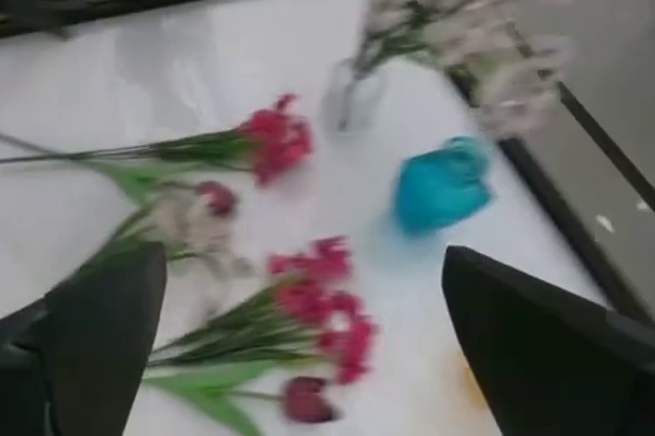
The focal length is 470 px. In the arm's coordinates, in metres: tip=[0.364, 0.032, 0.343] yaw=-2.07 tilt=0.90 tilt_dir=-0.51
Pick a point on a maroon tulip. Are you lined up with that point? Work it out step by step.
Maroon tulip: at (306, 408)
Where the gripper would land if it went straight down: (275, 402)
Error right in the image ≈ 0.026 m
Error up in the image ≈ -0.005 m
Image right, in the arm's axes = (cos(yaw), sin(yaw)) = (cos(-2.07), sin(-2.07)) = (-0.479, -0.878)
Image up, in the arm's axes = (-sin(yaw), cos(yaw)) = (0.878, -0.479)
Move = error right × image right + error up × image up = 0.026 × (-0.479, -0.878) + (-0.005) × (0.878, -0.479) = (-0.017, -0.020) m
Target = tip + move = (0.364, 0.032) + (-0.017, -0.020) = (0.347, 0.012) m
Distance to move = √((-0.017)² + (-0.020)²) = 0.026 m
Lined up (within 0.02 m)? 0.026 ≥ 0.02, so no
